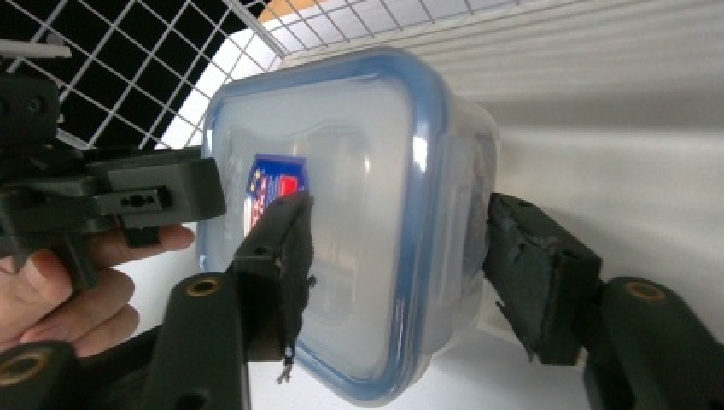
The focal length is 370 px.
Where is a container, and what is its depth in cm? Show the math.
Location: (347, 127)
Edges: (331, 389), (357, 53)
Span in pixels = √((357 - 331)² + (389 - 53)²) = 337 px
Actual span ≈ 8.5 cm
Distance = focal length × actual span / span in pixels = 370 × 8.5 / 337 = 9.3 cm
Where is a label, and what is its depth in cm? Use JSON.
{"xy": [277, 175], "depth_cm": 12.6}
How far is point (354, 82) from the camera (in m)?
0.091
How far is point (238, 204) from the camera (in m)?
0.156
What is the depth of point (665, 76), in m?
0.129
